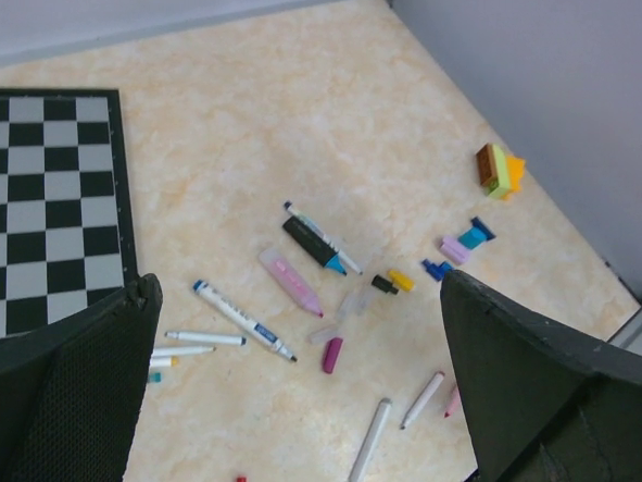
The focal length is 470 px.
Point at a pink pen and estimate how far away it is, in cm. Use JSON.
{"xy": [281, 270], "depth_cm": 55.5}
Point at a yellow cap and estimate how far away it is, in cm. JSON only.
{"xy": [400, 280], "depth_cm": 59.7}
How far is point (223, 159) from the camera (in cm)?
61.9
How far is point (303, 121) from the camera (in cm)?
68.9
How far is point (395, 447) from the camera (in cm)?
50.8
